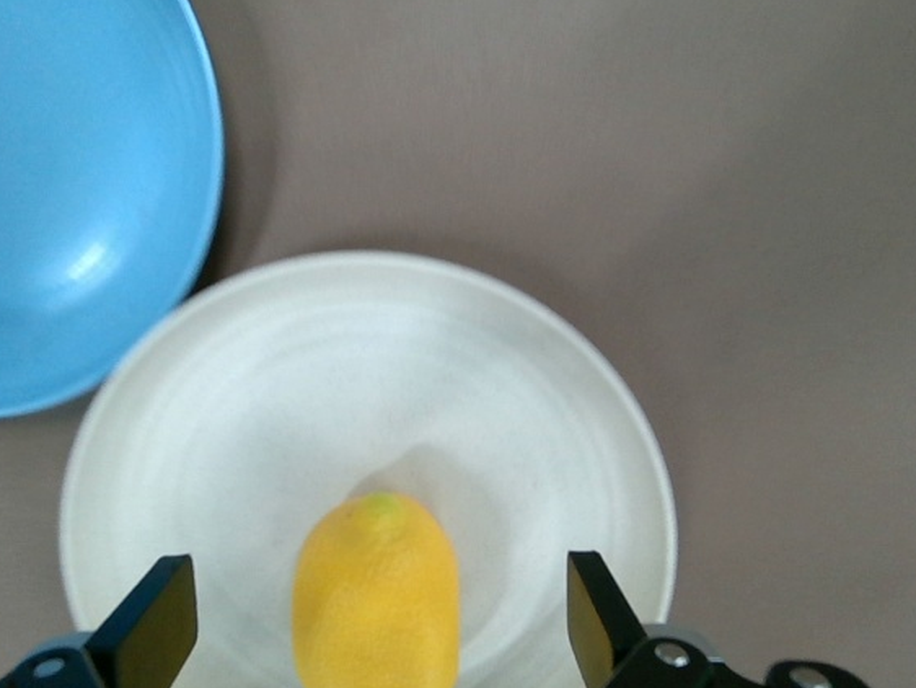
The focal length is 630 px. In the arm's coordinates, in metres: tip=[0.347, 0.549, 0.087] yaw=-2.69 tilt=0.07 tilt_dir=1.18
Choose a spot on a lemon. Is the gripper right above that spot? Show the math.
Lemon: pixel (378, 602)
Spot straight below the gripper: (404, 451)
Error right in the picture ≈ -0.005 m
Error up in the picture ≈ -0.030 m
Picture right, in the arm's axes = (cos(yaw), sin(yaw)) = (cos(-2.69), sin(-2.69)) = (-0.900, -0.436)
Picture up, in the arm's axes = (-sin(yaw), cos(yaw)) = (0.436, -0.900)
Move = error right · picture right + error up · picture up = -0.005 · (-0.900, -0.436) + (-0.030) · (0.436, -0.900) = (-0.009, 0.029) m
Target = tip + move = (0.347, 0.549) + (-0.009, 0.029) = (0.338, 0.578) m
Length of the move = √((-0.009)² + 0.029²) = 0.030 m
Lined up (within 0.02 m)? 0.030 ≥ 0.02, so no
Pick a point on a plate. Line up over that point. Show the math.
Plate: pixel (387, 364)
Spot straight below the gripper: (404, 451)
Error right in the picture ≈ -0.006 m
Error up in the picture ≈ 0.035 m
Picture right, in the arm's axes = (cos(yaw), sin(yaw)) = (cos(-2.69), sin(-2.69)) = (-0.900, -0.436)
Picture up, in the arm's axes = (-sin(yaw), cos(yaw)) = (0.436, -0.900)
Move = error right · picture right + error up · picture up = -0.006 · (-0.900, -0.436) + 0.035 · (0.436, -0.900) = (0.021, -0.029) m
Target = tip + move = (0.347, 0.549) + (0.021, -0.029) = (0.368, 0.520) m
Length of the move = √(0.021² + (-0.029)²) = 0.036 m
Lined up already (within 0.02 m)? 0.036 ≥ 0.02, so no
